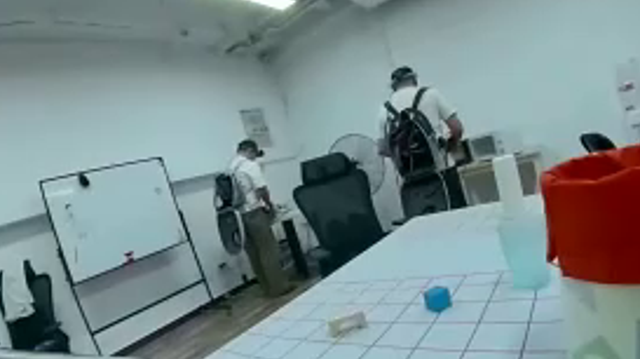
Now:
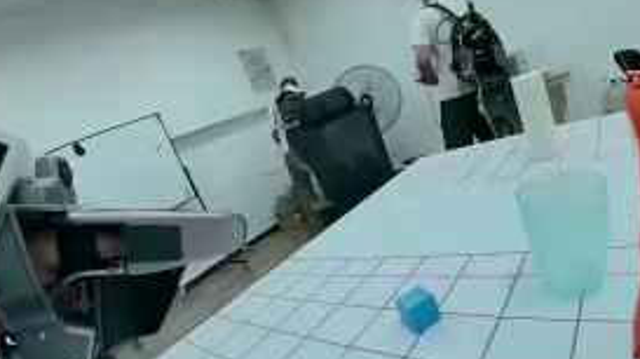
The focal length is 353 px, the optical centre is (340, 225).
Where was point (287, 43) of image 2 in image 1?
[284, 106]
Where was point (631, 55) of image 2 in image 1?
[595, 137]
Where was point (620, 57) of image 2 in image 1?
[585, 139]
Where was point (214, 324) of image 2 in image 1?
[270, 323]
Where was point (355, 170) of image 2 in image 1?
[349, 227]
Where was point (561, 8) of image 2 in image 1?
[535, 95]
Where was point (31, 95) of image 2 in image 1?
[44, 120]
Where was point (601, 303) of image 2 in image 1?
[547, 290]
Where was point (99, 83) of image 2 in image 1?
[110, 120]
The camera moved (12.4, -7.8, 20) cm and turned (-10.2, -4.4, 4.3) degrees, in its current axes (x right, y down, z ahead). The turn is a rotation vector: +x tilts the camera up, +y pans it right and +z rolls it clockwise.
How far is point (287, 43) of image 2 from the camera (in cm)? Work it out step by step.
In image 1: (284, 106)
Lens distortion: too large to triangulate
Depth ≈ 457.7 cm
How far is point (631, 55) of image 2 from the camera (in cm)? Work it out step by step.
In image 1: (595, 137)
Lens distortion: too large to triangulate
Depth ≈ 202.2 cm
